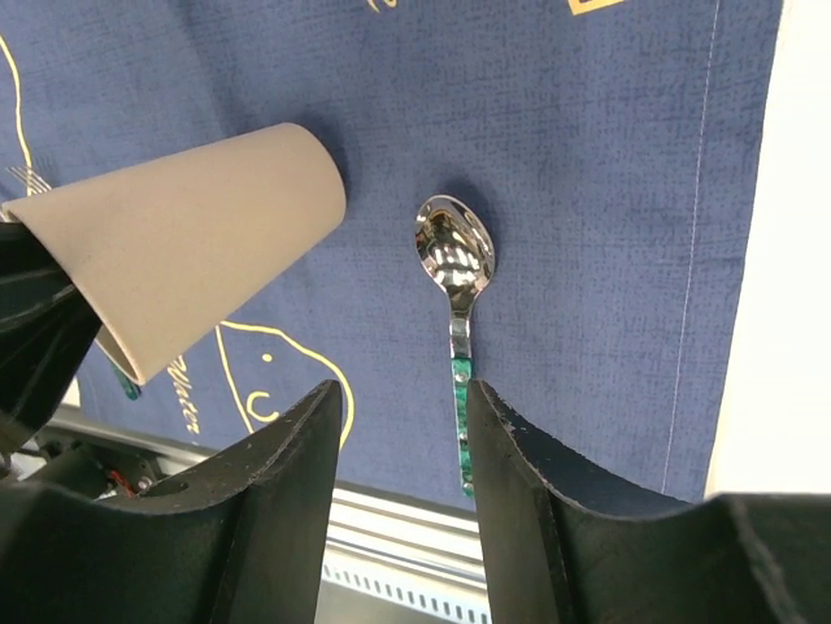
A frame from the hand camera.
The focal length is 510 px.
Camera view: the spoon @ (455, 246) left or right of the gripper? right
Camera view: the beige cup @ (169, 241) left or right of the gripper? left
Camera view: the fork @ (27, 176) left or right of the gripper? left
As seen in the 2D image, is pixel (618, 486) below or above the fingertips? below
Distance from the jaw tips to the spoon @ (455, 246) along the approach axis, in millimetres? 105
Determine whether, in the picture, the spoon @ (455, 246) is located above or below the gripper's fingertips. above
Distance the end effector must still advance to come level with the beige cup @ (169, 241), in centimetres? 6.3
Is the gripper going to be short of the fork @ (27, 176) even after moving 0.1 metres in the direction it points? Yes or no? yes
